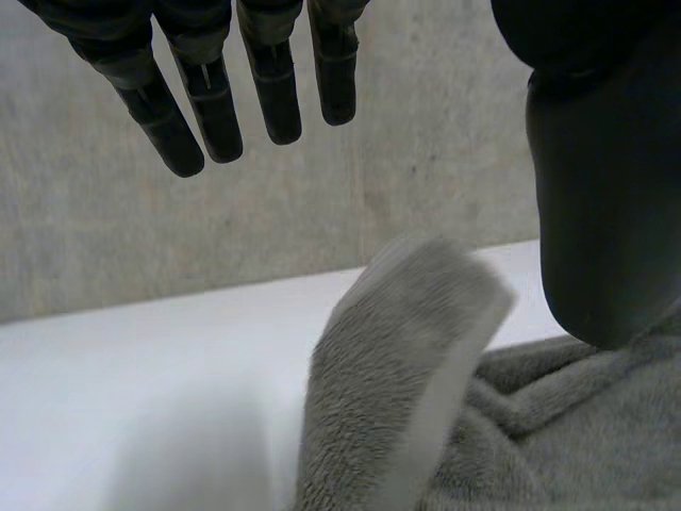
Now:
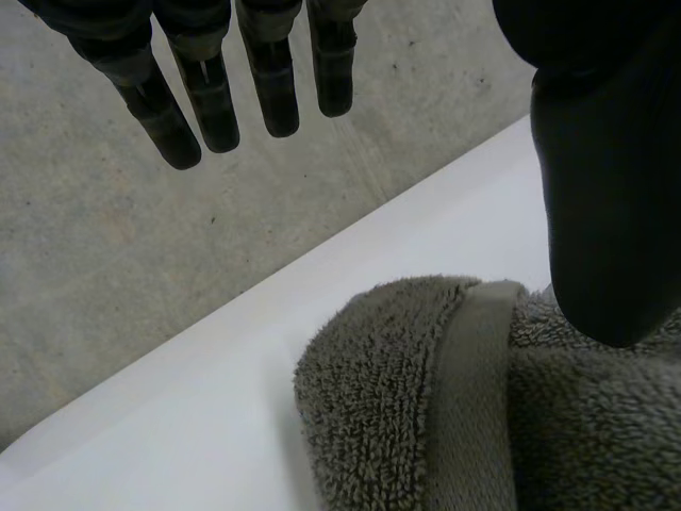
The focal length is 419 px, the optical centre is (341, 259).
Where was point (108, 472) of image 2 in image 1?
[85, 382]
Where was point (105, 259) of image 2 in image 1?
[130, 217]
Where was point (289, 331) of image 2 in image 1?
[257, 335]
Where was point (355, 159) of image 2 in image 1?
[355, 224]
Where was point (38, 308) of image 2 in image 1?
[58, 231]
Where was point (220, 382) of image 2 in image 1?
[192, 351]
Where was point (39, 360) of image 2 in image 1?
[36, 273]
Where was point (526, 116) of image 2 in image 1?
[494, 247]
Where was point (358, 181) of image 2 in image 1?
[350, 241]
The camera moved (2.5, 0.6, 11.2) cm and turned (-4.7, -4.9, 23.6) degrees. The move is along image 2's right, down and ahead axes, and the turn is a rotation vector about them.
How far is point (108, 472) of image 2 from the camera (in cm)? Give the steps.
In image 1: (85, 382)
Lens distortion: small
With the camera's turn undone = (85, 382) rotated by (4.7, 4.9, -23.6) degrees = (195, 420)
Disparity in x = 195 - 108 = 87 px
Pixels from centre = 195 - 341 = -146 px
Depth = (focal length × move right - pixels from centre × move ahead) / disparity = (419 × 2.5 - (-146) × 11.2) / 87 = (1047.5 - (-1635.2)) / 87 = 2682.7 / 87 = 30.8 cm
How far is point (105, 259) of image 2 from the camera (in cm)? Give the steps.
In image 1: (130, 217)
Lens distortion: small
With the camera's turn undone = (130, 217) rotated by (4.7, 4.9, -23.6) degrees = (166, 263)
Disparity in x = 166 - 105 = 61 px
Pixels from centre = 166 - 341 = -175 px
Depth = (focal length × move right - pixels from centre × move ahead) / disparity = (419 × 2.5 - (-175) × 11.2) / 61 = (1047.5 - (-1960)) / 61 = 3007.5 / 61 = 49.3 cm
